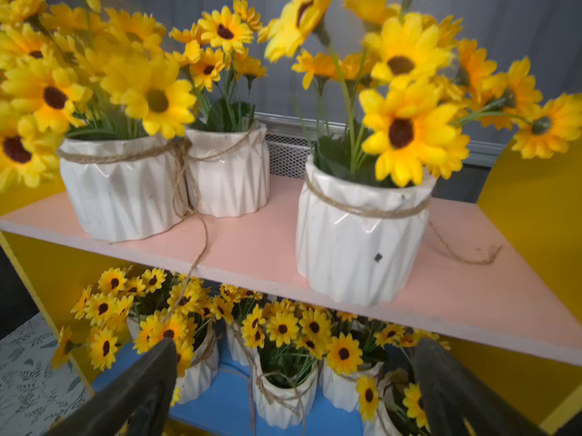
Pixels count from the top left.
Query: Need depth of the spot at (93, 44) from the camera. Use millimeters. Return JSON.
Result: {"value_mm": 176}
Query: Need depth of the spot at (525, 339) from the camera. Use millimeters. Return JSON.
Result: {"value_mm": 153}
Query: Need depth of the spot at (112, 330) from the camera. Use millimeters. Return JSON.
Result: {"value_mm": 289}
